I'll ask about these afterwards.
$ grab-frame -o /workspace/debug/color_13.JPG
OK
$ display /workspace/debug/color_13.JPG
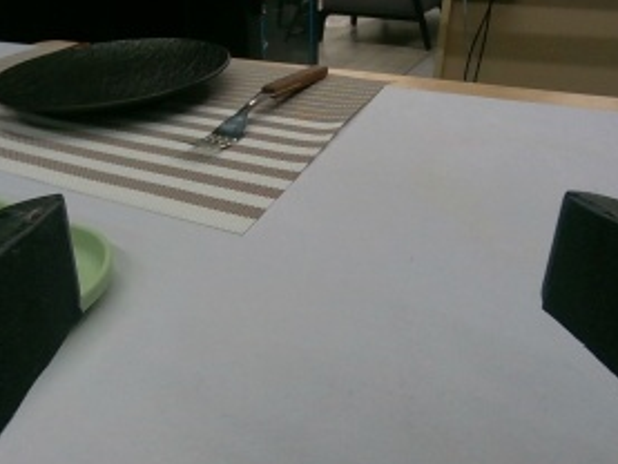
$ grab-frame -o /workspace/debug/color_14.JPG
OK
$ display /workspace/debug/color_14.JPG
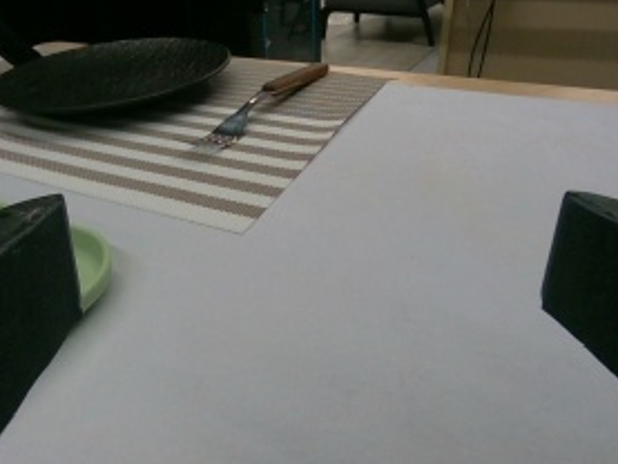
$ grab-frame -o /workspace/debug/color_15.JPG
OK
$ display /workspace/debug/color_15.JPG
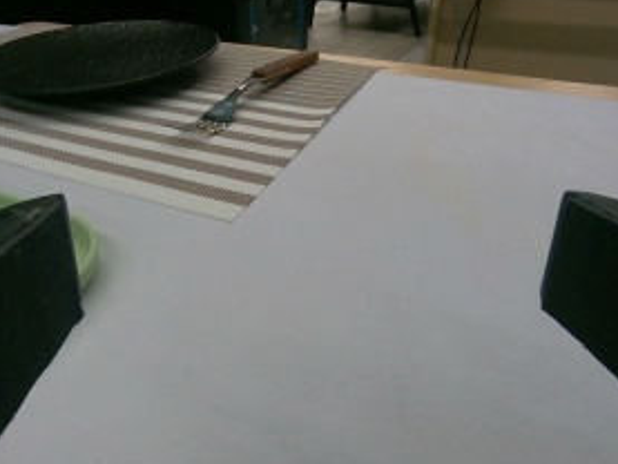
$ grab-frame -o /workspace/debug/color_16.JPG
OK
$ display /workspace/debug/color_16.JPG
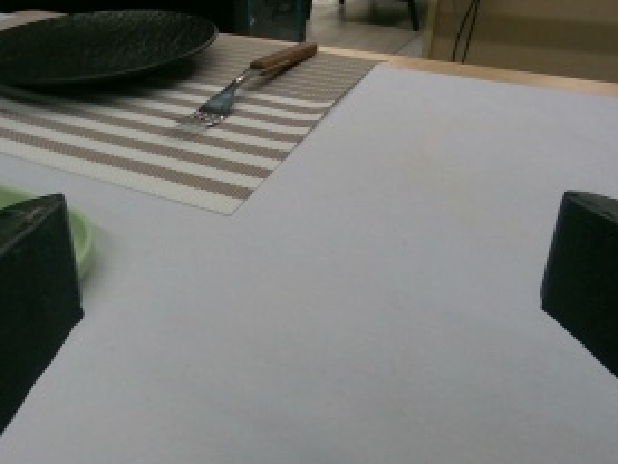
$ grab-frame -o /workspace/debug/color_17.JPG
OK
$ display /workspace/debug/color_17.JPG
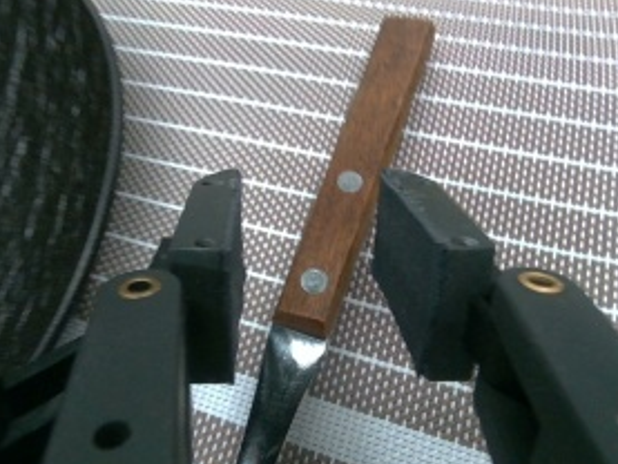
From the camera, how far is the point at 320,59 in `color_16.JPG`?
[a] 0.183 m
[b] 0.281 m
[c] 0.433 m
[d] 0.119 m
c
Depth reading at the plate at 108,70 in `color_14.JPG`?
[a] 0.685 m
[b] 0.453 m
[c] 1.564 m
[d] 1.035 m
b
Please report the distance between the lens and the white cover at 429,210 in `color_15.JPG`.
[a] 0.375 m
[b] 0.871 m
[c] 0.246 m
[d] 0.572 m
c
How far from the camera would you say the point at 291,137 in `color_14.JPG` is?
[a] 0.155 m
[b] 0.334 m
b
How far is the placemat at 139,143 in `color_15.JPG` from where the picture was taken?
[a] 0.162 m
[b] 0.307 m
b
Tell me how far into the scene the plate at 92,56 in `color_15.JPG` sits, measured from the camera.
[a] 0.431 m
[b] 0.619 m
a
